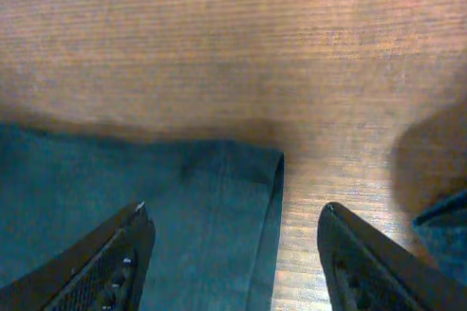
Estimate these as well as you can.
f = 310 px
From the hand's current position, the dark cloth seen at [30, 186] is to the left.
The remaining forward travel before the fingers are even with the dark cloth seen at [30, 186] is 6 cm.
